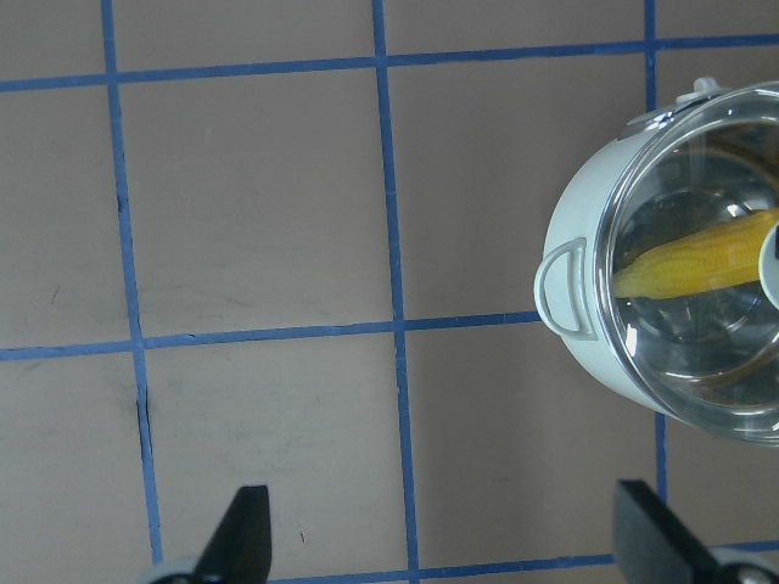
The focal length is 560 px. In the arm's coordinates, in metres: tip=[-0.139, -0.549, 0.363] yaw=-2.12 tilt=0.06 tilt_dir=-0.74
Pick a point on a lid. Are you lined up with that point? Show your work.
Lid: pixel (688, 313)
Where the gripper would land: (402, 337)
Gap right in the image ≈ 0.237 m
Gap up in the image ≈ 0.022 m
Image right, in the arm's axes = (cos(yaw), sin(yaw)) = (cos(-2.12), sin(-2.12)) = (-0.522, -0.853)
Image up, in the arm's axes = (-sin(yaw), cos(yaw)) = (0.853, -0.522)
Move = gap right × image right + gap up × image up = 0.237 × (-0.522, -0.853) + 0.022 × (0.853, -0.522) = (-0.105, -0.214) m
Target = tip + move = (-0.139, -0.549) + (-0.105, -0.214) = (-0.244, -0.763) m
Distance to move = √((-0.105)² + (-0.214)²) = 0.238 m
Lined up (within 0.02 m)? 0.238 ≥ 0.02, so no
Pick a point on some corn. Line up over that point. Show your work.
Corn: pixel (718, 258)
Where the gripper would land: (402, 337)
Gap right in the image ≈ 0.235 m
Gap up in the image ≈ 0.068 m
Image right, in the arm's axes = (cos(yaw), sin(yaw)) = (cos(-2.12), sin(-2.12)) = (-0.522, -0.853)
Image up, in the arm's axes = (-sin(yaw), cos(yaw)) = (0.853, -0.522)
Move = gap right × image right + gap up × image up = 0.235 × (-0.522, -0.853) + 0.068 × (0.853, -0.522) = (-0.065, -0.236) m
Target = tip + move = (-0.139, -0.549) + (-0.065, -0.236) = (-0.204, -0.785) m
Distance to move = √((-0.065)² + (-0.236)²) = 0.245 m
Lined up before the move (within 0.02 m)? 0.245 ≥ 0.02, so no
